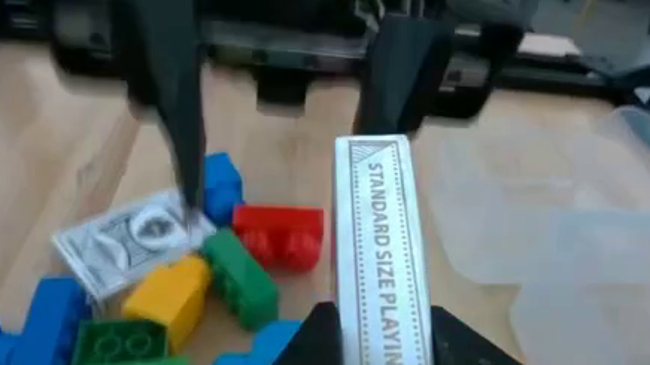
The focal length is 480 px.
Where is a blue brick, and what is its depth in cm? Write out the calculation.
Pixel: (58, 310)
Endpoints: (23, 328), (72, 349)
Size in the image = sqrt((72 - 23)^2 + (349 - 328)^2) = 53 px
True size ≈ 2.7 cm
Distance from the camera = focal length * true size / size in the image = 480 * 2.7 / 53 = 24.5 cm
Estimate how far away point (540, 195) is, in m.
0.447
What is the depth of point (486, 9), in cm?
18.6
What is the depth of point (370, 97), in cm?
17.1
